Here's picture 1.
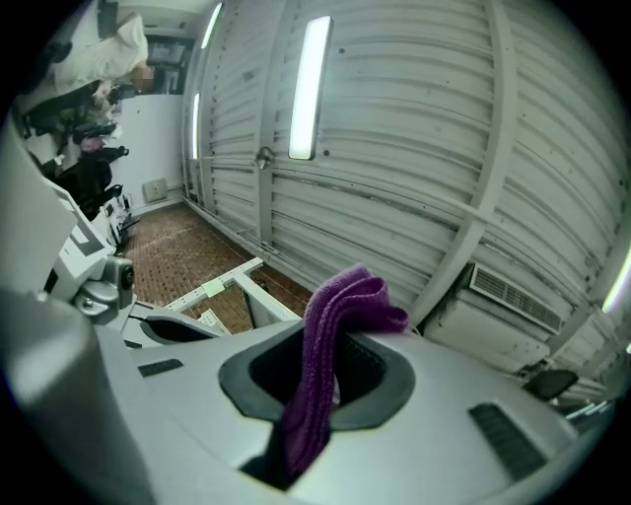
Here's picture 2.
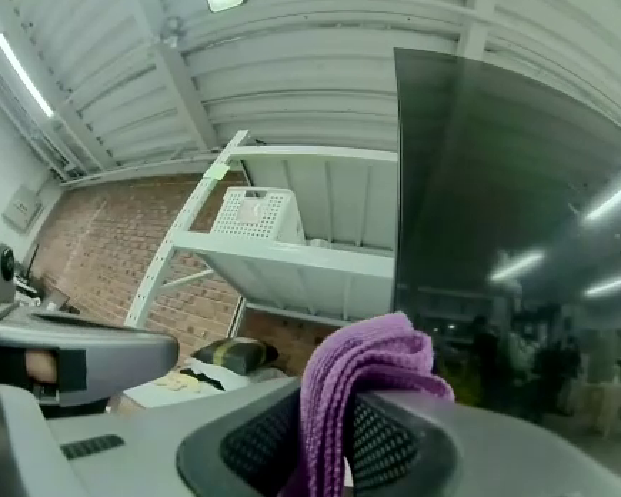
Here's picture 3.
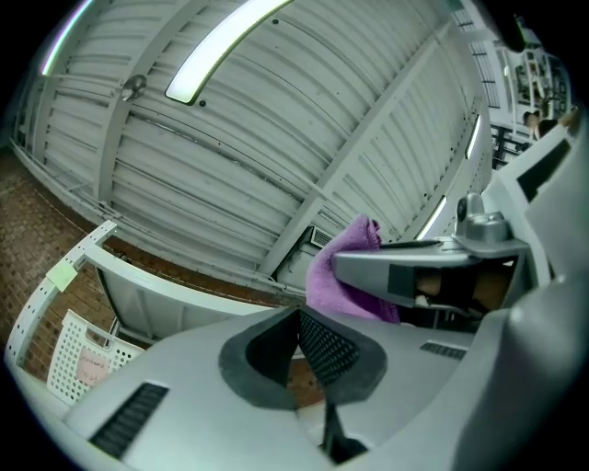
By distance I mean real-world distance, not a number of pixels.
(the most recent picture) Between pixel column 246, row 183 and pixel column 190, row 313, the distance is 108 centimetres.
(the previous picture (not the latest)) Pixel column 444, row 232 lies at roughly 13 centimetres from the camera.
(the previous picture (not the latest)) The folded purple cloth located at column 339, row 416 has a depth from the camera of 7 centimetres.
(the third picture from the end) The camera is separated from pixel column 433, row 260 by 106 centimetres.
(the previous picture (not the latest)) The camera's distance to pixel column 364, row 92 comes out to 136 centimetres.
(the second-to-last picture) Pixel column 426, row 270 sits 12 centimetres from the camera.
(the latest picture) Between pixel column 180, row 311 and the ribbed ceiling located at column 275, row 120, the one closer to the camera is pixel column 180, row 311.
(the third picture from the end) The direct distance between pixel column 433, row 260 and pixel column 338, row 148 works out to 124 centimetres.
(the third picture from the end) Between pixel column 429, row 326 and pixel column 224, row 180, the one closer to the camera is pixel column 429, row 326.
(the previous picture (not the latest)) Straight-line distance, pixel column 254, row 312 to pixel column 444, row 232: 112 centimetres.
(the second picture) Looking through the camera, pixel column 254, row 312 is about 112 centimetres away.
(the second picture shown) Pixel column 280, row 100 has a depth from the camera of 157 centimetres.
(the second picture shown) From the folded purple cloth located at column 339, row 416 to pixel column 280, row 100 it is 197 centimetres.
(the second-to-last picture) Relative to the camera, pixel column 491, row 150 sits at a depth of 16 centimetres.
